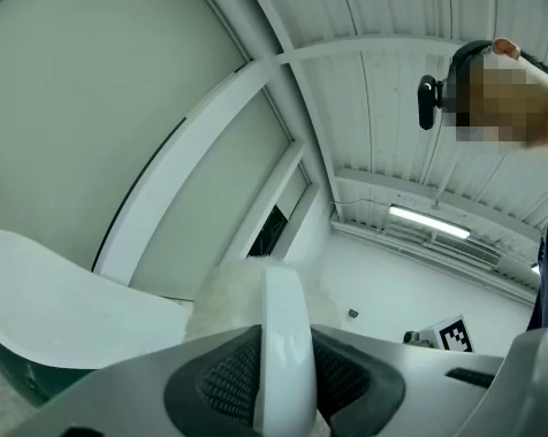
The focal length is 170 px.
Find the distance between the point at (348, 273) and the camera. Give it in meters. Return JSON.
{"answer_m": 3.22}

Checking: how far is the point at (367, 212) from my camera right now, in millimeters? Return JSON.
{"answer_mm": 3141}

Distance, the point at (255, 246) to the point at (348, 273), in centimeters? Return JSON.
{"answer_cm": 207}

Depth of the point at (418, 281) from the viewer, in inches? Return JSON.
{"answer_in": 101}

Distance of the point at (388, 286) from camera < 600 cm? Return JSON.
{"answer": true}

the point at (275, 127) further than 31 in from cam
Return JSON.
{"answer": true}

